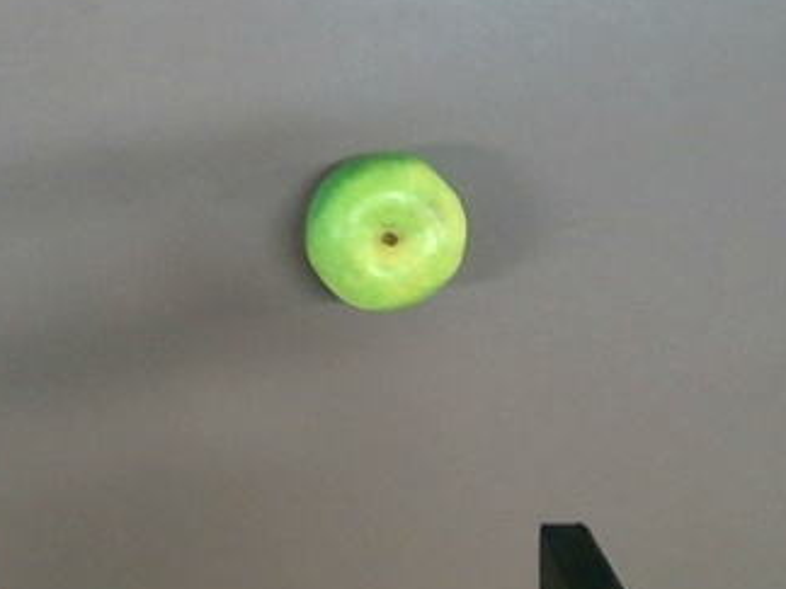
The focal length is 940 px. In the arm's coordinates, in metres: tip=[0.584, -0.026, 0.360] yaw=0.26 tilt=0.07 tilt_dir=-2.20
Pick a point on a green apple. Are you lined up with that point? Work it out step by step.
Green apple: at (386, 221)
Spot straight below the gripper: (332, 224)
Offset right in the picture: about 0.027 m
Offset up in the picture: about 0.002 m
Picture right, in the arm's axes = (cos(yaw), sin(yaw)) = (cos(0.26), sin(0.26)) = (0.966, 0.257)
Picture up, in the arm's axes = (-sin(yaw), cos(yaw)) = (-0.257, 0.966)
Move = offset right * picture right + offset up * picture up = 0.027 * (0.966, 0.257) + 0.002 * (-0.257, 0.966) = (0.026, 0.009) m
New position = tip + move = (0.584, -0.026) + (0.026, 0.009) = (0.610, -0.017) m
Length of the move = sqrt(0.026^2 + 0.009^2) = 0.028 m
Lined up (within 0.02 m)? 0.028 >= 0.02, so no
